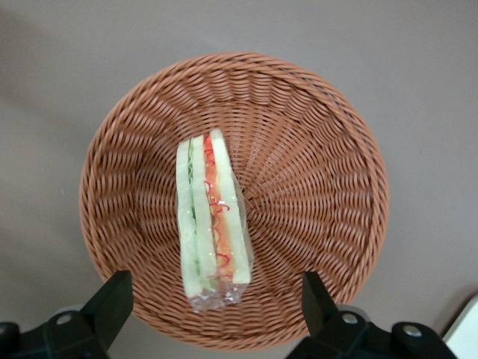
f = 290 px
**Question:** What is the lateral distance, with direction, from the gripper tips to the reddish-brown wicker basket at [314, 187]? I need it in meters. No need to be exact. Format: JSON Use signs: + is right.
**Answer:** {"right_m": 0.09}

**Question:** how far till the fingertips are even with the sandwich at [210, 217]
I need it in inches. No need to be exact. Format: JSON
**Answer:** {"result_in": 3}

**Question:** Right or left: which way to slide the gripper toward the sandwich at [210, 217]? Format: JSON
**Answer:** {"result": "left"}

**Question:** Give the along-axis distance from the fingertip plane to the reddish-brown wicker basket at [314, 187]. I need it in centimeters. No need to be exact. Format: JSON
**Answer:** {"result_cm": 15}

